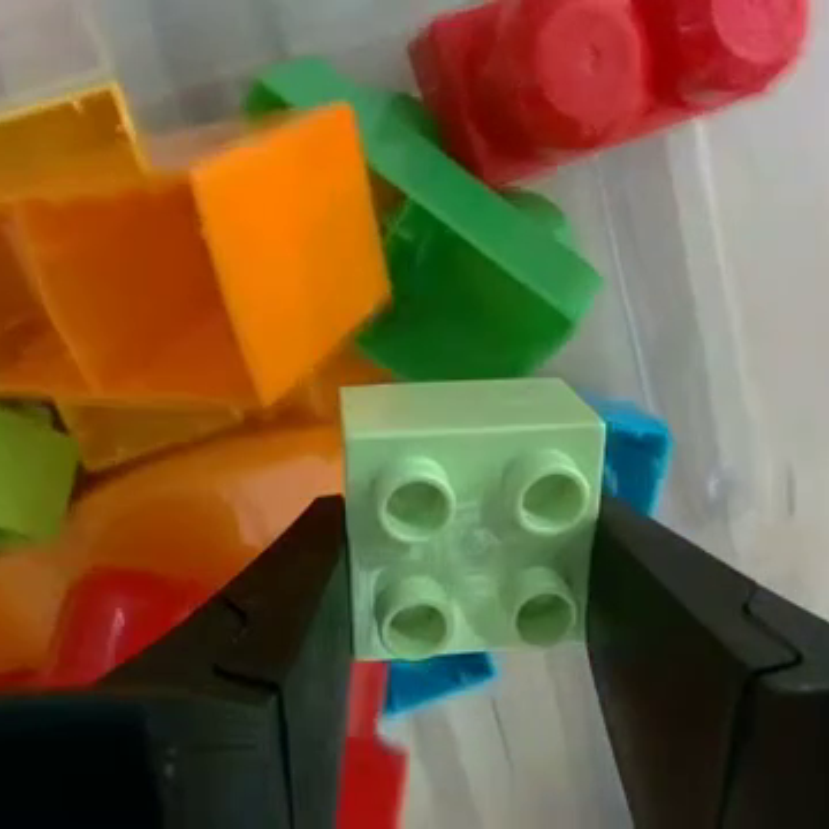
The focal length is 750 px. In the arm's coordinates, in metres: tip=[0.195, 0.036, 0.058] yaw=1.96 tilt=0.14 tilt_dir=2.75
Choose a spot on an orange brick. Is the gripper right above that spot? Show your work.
Orange brick: pixel (166, 286)
Spot straight below the gripper: (479, 539)
Gap right in the picture: about -0.043 m
Gap up in the picture: about 0.036 m
Picture right, in the arm's axes = (cos(yaw), sin(yaw)) = (cos(1.96), sin(1.96)) = (-0.379, 0.925)
Picture up, in the arm's axes = (-sin(yaw), cos(yaw)) = (-0.925, -0.379)
Move = gap right * picture right + gap up * picture up = -0.043 * (-0.379, 0.925) + 0.036 * (-0.925, -0.379) = (-0.017, -0.053) m
Goal = tip + move = (0.195, 0.036) + (-0.017, -0.053) = (0.178, -0.017) m
Distance to move = sqrt((-0.017)^2 + (-0.053)^2) = 0.056 m
Lined up (within 0.02 m)? 0.056 >= 0.02, so no
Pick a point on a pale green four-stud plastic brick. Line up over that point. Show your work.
Pale green four-stud plastic brick: pixel (473, 457)
Spot straight below the gripper: (479, 539)
Gap right in the picture: about -0.004 m
Gap up in the picture: about 0.018 m
Picture right, in the arm's axes = (cos(yaw), sin(yaw)) = (cos(1.96), sin(1.96)) = (-0.379, 0.925)
Picture up, in the arm's axes = (-sin(yaw), cos(yaw)) = (-0.925, -0.379)
Move = gap right * picture right + gap up * picture up = -0.004 * (-0.379, 0.925) + 0.018 * (-0.925, -0.379) = (-0.015, -0.011) m
Goal = tip + move = (0.195, 0.036) + (-0.015, -0.011) = (0.180, 0.025) m
Distance to move = sqrt((-0.015)^2 + (-0.011)^2) = 0.019 m
Lined up before moving (within 0.02 m)? 0.019 < 0.02, so yes
